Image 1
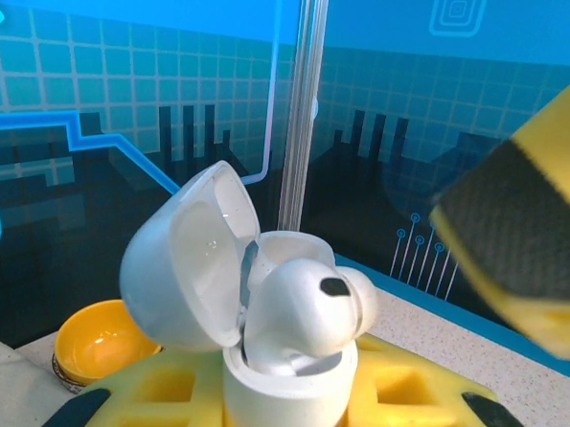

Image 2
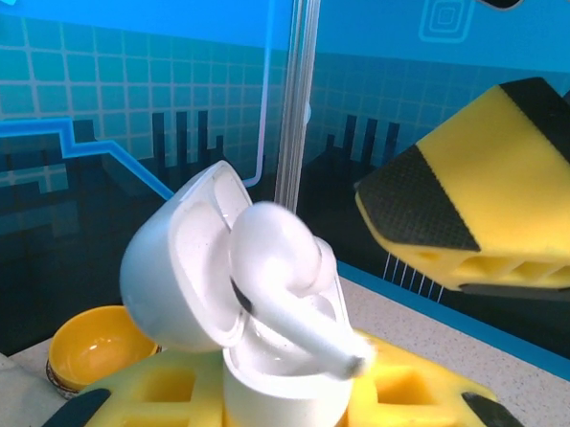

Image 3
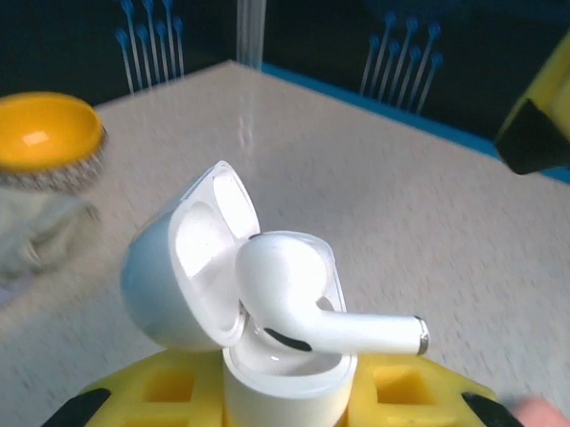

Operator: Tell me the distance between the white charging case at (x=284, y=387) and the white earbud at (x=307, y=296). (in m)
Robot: 0.013 m
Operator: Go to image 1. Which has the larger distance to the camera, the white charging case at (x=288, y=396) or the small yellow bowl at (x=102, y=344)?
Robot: the small yellow bowl
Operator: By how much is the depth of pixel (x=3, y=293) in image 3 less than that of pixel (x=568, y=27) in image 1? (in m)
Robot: 0.210 m
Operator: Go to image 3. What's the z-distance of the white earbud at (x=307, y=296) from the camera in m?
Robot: 0.058 m
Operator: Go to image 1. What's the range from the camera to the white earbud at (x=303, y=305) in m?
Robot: 0.051 m
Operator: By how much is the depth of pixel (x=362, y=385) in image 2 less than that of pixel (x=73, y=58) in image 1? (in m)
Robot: 0.368 m
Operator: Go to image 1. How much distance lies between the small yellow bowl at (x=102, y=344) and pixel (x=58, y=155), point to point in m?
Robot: 0.235 m
